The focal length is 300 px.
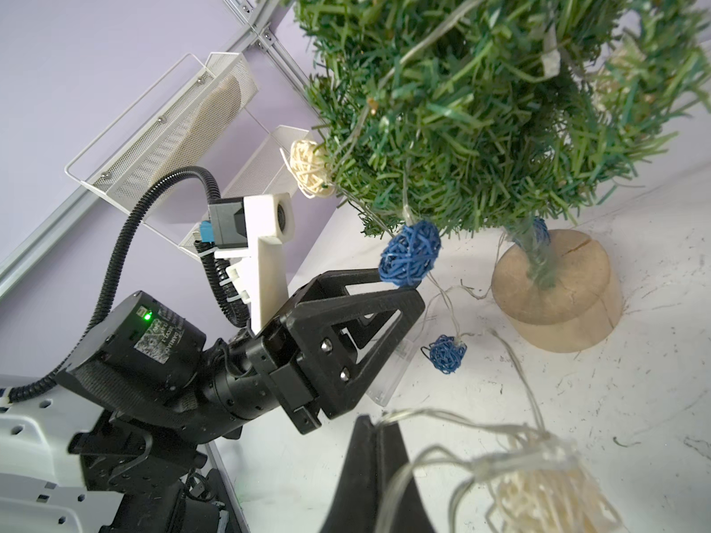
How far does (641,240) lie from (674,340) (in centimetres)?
9.3

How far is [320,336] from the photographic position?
0.621 ft

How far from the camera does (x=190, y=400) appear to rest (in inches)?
9.11

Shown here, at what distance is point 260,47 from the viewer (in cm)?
71.4

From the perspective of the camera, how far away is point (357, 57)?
0.421 feet

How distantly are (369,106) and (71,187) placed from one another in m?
0.667

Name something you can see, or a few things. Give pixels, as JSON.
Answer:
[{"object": "cream ball", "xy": [548, 489]}, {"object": "smaller blue ball", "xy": [445, 353]}, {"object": "clear battery box", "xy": [390, 369]}]

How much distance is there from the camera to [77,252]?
0.554 metres

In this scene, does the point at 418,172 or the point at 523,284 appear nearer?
the point at 418,172

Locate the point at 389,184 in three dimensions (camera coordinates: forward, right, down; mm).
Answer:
(153, 18, -40)

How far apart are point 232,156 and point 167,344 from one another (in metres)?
0.557

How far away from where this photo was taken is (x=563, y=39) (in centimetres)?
13.2

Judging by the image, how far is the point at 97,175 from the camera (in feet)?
1.815

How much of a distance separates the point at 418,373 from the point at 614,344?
190 millimetres

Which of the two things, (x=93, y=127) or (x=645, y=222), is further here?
(x=93, y=127)

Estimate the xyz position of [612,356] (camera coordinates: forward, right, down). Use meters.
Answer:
(0.231, 0.209, 0.068)

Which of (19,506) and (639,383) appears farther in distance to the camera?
(19,506)

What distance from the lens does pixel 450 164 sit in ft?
0.440
